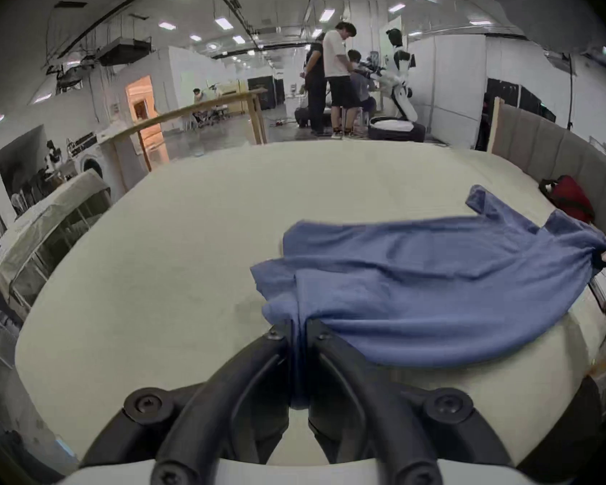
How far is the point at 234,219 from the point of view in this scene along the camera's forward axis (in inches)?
16.90

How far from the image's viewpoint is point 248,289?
11.35 inches

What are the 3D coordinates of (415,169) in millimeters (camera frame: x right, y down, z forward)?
(386, -244, 602)

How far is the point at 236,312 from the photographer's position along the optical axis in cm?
25.8

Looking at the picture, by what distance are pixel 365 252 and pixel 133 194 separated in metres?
0.898

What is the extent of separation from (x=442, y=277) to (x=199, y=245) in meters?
0.408

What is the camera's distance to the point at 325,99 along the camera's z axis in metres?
2.425

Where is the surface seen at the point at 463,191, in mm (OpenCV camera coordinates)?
(481, -144, 479)

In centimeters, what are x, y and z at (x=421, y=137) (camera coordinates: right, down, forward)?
(146.1, -126.2, 201.3)

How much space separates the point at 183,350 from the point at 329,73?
2.774 m

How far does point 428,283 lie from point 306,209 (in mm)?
287

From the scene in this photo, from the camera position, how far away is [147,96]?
419.1cm

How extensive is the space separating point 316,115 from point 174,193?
2.696 meters

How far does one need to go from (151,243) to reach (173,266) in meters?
0.129

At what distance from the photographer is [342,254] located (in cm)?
31.1

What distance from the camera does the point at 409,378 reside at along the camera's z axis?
15.0 cm

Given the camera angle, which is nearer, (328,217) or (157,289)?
(157,289)

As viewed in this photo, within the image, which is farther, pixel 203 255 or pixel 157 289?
pixel 203 255

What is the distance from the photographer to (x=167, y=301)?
0.888 ft

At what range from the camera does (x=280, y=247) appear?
35.1cm

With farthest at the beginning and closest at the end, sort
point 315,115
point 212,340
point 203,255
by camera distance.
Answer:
point 315,115 > point 203,255 > point 212,340

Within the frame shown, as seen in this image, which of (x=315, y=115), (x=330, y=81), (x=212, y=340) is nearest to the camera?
(x=212, y=340)

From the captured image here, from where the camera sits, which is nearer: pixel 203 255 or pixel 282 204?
pixel 203 255
